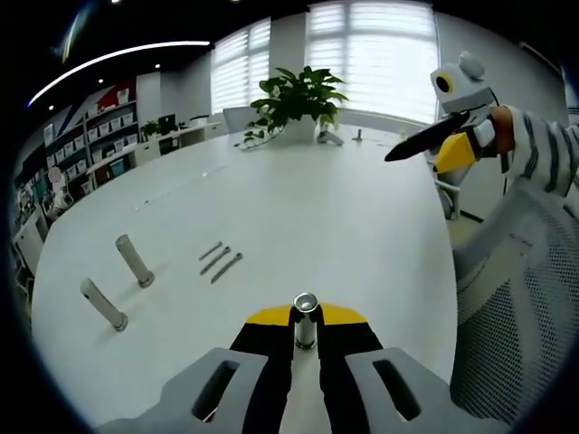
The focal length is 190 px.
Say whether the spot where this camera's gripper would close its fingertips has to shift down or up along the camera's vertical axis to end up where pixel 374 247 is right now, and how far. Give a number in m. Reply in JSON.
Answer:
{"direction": "up", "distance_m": 0.024}

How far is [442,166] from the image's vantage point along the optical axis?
12.0 centimetres

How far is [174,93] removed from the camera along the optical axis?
11.282 ft

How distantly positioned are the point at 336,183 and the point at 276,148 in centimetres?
39.1

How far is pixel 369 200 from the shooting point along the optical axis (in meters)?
0.344

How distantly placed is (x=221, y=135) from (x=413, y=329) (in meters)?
3.479

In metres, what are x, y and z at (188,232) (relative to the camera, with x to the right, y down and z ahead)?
(-0.172, 0.018, 0.253)

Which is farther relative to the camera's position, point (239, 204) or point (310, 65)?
point (310, 65)

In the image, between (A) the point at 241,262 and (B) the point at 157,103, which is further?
(B) the point at 157,103

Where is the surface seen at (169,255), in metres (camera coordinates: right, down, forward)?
(-0.180, 0.046, 0.210)

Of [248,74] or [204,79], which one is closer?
[248,74]

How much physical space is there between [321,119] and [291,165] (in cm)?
48.1

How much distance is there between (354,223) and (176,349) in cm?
27.5

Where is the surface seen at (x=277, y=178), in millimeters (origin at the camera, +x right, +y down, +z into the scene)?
(-58, -97, 425)

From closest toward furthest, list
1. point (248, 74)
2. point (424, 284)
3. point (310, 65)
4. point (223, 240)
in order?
point (424, 284) < point (223, 240) < point (310, 65) < point (248, 74)

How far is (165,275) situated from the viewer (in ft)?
0.595

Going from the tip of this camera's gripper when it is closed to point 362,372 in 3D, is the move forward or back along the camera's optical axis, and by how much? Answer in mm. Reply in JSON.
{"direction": "back", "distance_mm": 70}

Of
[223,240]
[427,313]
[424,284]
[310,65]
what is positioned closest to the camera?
[427,313]

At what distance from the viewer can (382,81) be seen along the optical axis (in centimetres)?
168.6

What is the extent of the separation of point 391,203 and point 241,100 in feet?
11.738

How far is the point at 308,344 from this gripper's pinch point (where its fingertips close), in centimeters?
3.9

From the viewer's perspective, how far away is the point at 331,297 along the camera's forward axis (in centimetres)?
17.5

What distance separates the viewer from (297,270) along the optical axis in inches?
8.02

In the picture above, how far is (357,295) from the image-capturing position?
0.579 ft

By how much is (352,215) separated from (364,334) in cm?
24.0

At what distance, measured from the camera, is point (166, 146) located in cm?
286.5

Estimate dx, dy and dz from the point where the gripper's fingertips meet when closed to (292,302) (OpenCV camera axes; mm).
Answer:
(-13, 19, 54)
